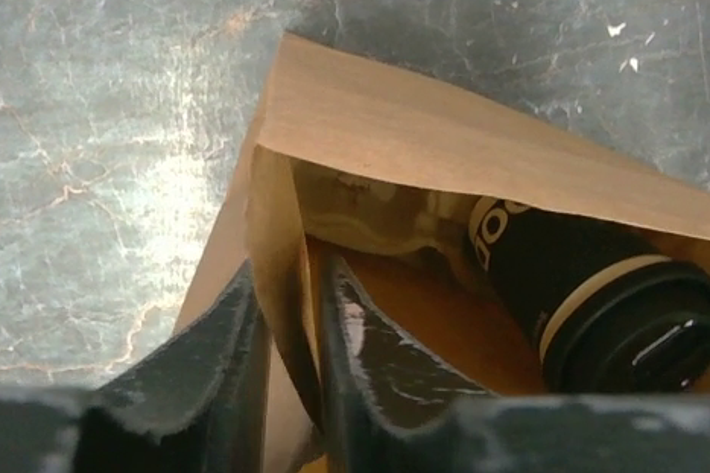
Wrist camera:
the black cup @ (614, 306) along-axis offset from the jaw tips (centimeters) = 6
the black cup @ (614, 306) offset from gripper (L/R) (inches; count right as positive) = +6
